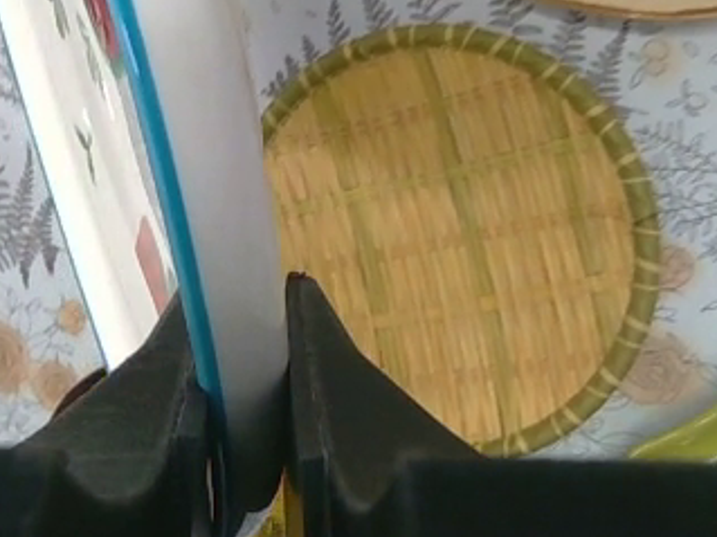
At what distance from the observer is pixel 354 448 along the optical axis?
0.080 meters

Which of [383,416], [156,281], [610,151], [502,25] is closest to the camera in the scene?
[383,416]

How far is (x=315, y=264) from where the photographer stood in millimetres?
389

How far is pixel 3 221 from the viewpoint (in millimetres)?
463

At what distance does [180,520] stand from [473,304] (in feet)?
0.975

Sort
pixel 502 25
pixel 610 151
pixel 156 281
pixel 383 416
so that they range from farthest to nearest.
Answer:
pixel 502 25
pixel 610 151
pixel 156 281
pixel 383 416

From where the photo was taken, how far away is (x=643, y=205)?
1.083 feet

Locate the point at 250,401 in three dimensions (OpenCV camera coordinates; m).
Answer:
(-0.012, 0.015, 0.102)

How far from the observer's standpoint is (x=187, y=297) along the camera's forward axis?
3.75 inches

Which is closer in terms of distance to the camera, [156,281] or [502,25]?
[156,281]

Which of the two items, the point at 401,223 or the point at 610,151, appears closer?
the point at 610,151

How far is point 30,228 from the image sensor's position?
0.456 m

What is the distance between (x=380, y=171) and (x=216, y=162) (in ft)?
0.943

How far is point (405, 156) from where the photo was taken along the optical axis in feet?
1.216

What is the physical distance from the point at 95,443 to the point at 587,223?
0.950ft

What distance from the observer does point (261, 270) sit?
0.098 meters

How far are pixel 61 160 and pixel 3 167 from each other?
0.247 metres

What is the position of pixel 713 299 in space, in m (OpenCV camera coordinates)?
(0.132, 0.011, 0.347)

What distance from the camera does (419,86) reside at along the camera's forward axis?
36.0cm

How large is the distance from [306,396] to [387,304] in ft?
0.940

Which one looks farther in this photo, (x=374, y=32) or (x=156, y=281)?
(x=374, y=32)

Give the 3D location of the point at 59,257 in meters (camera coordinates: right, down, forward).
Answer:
(-0.157, -0.006, 0.452)

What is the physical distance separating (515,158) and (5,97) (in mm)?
275
